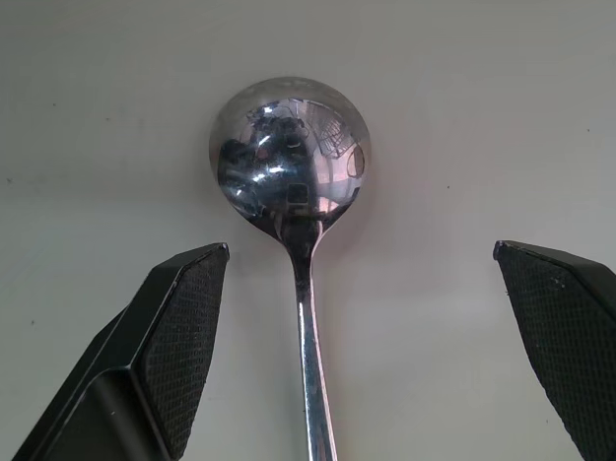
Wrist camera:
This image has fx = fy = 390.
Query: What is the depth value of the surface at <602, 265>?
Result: 74 mm
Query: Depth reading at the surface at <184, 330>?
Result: 73 mm
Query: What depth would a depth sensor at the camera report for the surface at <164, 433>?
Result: 64 mm
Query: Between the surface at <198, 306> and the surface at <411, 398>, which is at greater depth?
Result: the surface at <411, 398>
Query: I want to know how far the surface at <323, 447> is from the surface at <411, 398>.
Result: 28 mm
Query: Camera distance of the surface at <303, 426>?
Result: 106 mm
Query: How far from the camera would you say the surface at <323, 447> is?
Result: 101 mm
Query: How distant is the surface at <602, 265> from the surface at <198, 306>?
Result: 79 mm
